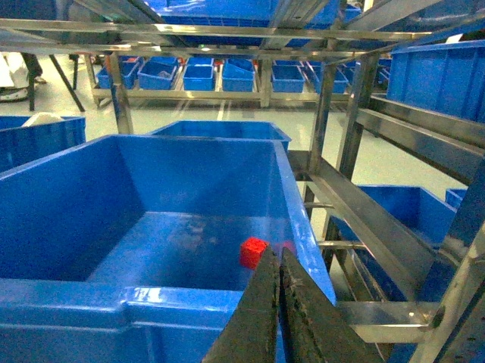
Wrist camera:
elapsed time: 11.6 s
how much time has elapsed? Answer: 11.6 seconds have elapsed.
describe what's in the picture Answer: a dark gripper reaches toward a large blue bin with a small red object inside, with metal framing and more blue bins around it.
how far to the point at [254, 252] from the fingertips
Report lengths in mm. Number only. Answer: 381
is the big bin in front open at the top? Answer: yes, the big bin is open at the top.
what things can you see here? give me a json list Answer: ["large blue bin", "small red object", "dark pointed gripper", "metal frame", "other blue bins"]
